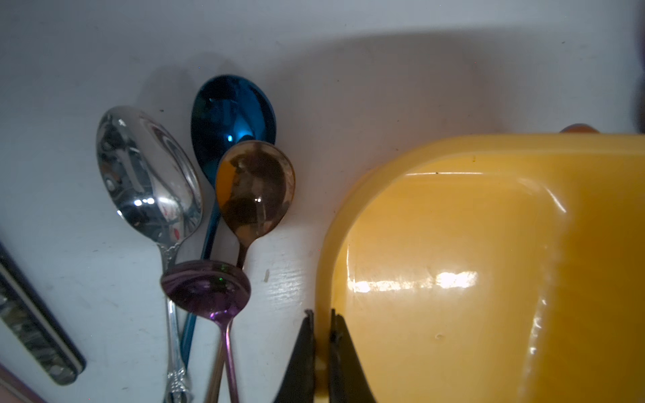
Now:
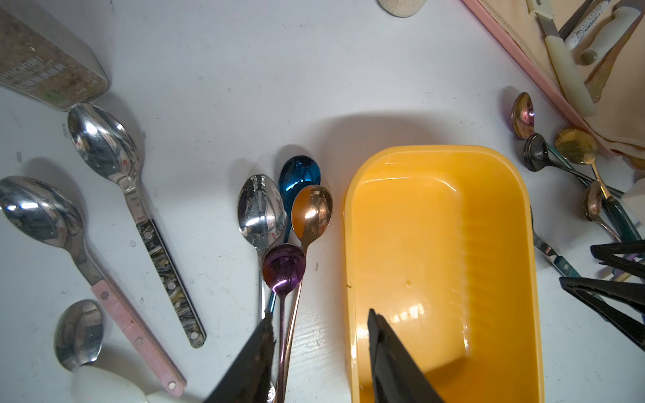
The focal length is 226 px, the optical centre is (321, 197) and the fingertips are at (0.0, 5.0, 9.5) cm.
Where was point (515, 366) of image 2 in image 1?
out of view
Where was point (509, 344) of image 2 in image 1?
out of view
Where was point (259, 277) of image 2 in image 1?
[165, 292]
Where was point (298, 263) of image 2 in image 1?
[233, 289]
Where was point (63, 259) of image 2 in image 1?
out of view
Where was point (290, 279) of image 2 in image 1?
[220, 311]
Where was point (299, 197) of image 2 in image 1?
[224, 165]
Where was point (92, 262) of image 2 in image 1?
out of view
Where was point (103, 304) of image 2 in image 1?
out of view
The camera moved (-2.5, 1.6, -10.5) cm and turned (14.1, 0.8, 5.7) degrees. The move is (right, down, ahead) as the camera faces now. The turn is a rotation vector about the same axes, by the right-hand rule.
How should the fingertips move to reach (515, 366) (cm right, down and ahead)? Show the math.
Same point in image 1: out of view, so can't triangulate
Estimated depth ≈ 20.7 cm
Right of the camera ≈ 17.9 cm
Down from the camera ≈ 14.5 cm
From the fingertips = (right, down, depth) - fingertips = (17.9, 14.5, 20.7) - (0.0, 5.0, 9.5) = (17.9, 9.5, 11.2) cm
Between the fingers? no
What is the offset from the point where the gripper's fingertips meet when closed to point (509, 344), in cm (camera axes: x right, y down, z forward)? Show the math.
Same point in image 1: out of view, so can't triangulate
Estimated depth ≈ 21.0 cm
Right of the camera ≈ 17.6 cm
Down from the camera ≈ 12.8 cm
From the fingertips = (right, down, depth) - fingertips = (17.6, 12.8, 21.0) - (0.0, 5.0, 9.5) = (17.6, 7.8, 11.5) cm
Between the fingers? no
